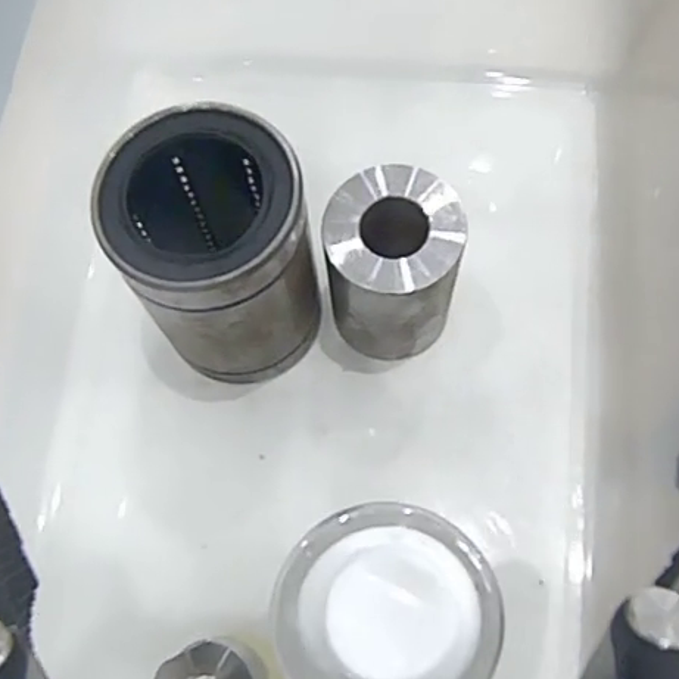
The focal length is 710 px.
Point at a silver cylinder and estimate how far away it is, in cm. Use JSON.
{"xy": [396, 220], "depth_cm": 19.0}
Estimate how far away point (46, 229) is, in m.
0.223
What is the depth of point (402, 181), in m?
0.188
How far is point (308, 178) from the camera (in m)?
0.248
